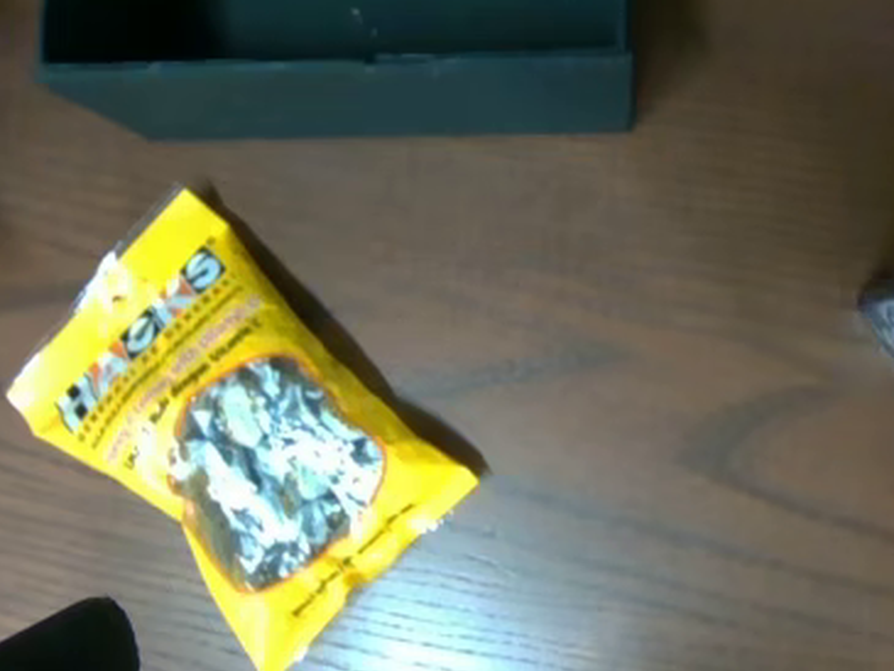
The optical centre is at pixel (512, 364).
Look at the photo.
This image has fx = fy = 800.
[request] Please provide the x, y, z coordinates, in inches, of the yellow crinkled foil snack packet in a frame centered at the closed fingertips of the gripper and aligned with the camera (x right, y down, z forward).
[reply] (-4.9, -1.0, 8.1)
